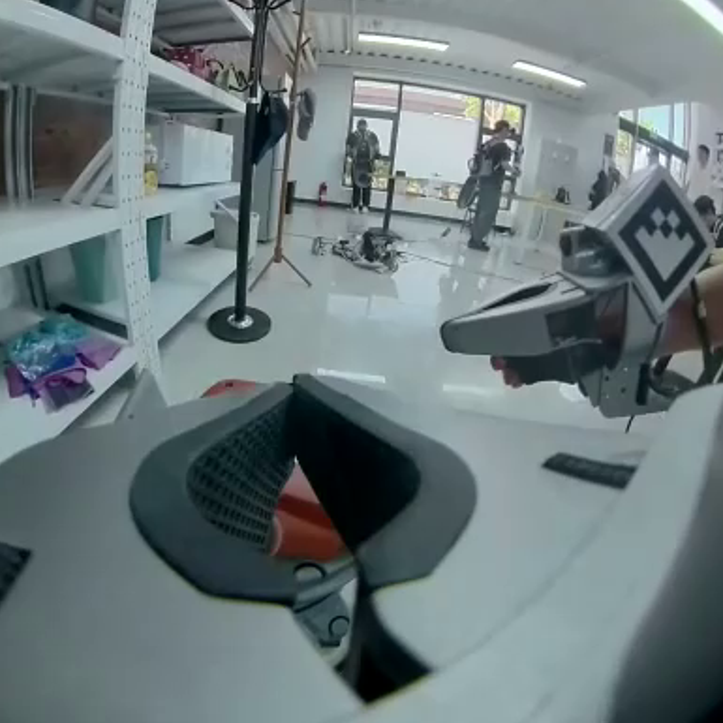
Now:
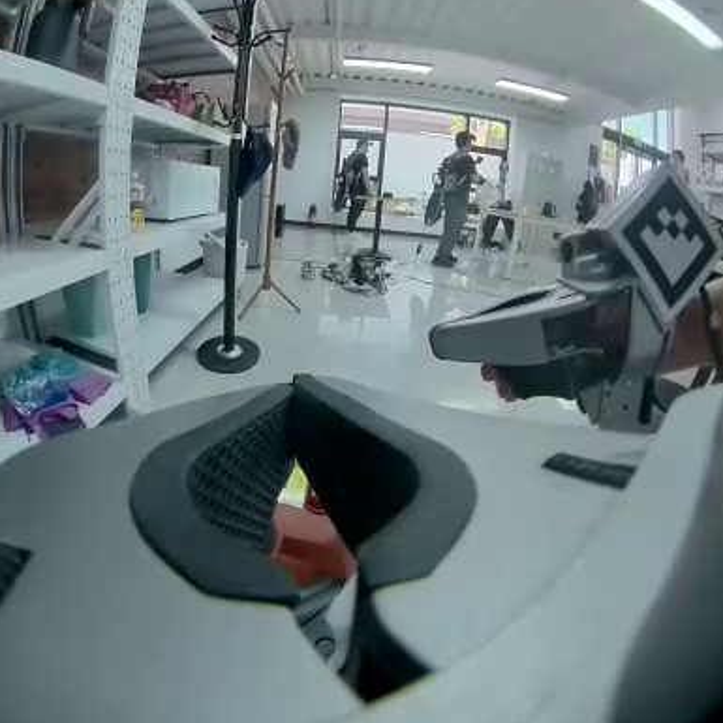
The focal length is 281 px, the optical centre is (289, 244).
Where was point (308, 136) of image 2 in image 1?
[322, 110]
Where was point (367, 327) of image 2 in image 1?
[375, 305]
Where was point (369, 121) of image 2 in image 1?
[382, 100]
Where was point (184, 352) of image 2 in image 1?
[195, 321]
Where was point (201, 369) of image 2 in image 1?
[212, 338]
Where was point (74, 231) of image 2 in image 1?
[85, 193]
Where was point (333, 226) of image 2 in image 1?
[343, 204]
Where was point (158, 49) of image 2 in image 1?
[172, 15]
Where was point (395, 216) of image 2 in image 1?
[406, 197]
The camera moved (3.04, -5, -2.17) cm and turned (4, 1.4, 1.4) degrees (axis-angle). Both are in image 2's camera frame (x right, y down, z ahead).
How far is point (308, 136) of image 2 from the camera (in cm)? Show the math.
Match in image 1: (322, 110)
Lens distortion: too large to triangulate
Depth by eye ≈ 485.8 cm
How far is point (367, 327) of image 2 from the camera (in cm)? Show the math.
Match in image 1: (375, 305)
Lens distortion: small
Corrected for the turn = (375, 305) rotated by (-4, -1.4, -1.4) degrees = (371, 323)
Parallax in x = 371 - 367 = 4 px, too small to triangulate
Depth by eye ≈ 165.4 cm
